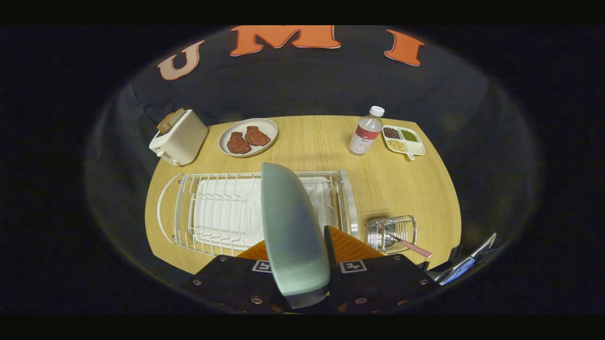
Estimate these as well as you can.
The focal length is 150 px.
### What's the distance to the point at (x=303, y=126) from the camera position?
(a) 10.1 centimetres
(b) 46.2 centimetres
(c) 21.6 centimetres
b

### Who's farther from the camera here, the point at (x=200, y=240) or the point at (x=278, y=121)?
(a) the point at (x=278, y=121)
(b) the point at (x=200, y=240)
a

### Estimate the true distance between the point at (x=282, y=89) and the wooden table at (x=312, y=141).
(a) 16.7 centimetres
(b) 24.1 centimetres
b

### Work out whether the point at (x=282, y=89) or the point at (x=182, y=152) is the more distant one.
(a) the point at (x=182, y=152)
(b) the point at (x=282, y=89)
b

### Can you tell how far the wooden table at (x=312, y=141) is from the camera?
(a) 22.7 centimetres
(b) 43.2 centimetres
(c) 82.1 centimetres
b

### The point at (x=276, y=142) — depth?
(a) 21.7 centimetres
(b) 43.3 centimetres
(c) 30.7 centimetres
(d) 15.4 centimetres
b

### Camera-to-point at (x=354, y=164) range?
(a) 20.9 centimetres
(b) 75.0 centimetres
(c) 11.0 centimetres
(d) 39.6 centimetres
d

